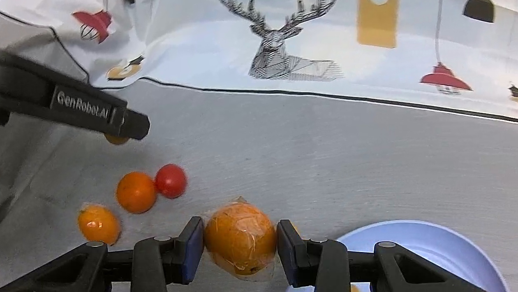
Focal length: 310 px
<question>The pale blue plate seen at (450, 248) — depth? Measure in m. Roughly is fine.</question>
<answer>0.20 m.</answer>
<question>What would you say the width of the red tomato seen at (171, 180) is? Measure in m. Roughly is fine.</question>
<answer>0.03 m.</answer>
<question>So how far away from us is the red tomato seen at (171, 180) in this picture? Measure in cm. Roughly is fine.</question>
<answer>28 cm.</answer>
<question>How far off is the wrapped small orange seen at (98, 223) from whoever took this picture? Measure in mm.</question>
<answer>240 mm.</answer>
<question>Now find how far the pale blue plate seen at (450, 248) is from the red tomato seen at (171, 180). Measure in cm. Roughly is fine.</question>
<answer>25 cm.</answer>
